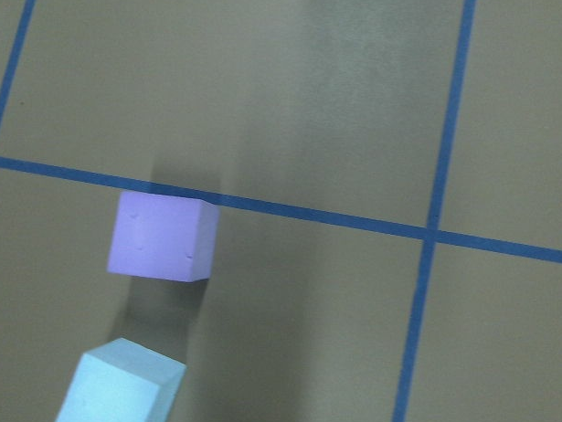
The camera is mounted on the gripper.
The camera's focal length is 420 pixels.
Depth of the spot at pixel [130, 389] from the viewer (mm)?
271

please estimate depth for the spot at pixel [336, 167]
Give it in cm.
36.5

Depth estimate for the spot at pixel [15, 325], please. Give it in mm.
368

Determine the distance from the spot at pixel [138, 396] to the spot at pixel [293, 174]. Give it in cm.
20.6

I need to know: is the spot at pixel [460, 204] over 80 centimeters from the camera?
No.

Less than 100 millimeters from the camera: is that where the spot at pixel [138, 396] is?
No.

